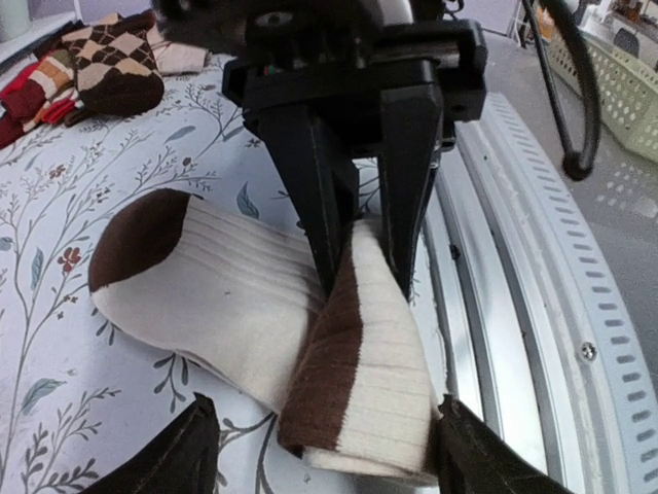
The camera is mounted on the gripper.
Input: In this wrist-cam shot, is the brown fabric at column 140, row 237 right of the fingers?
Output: No.
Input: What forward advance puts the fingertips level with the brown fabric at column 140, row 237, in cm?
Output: Roughly 6.8 cm.
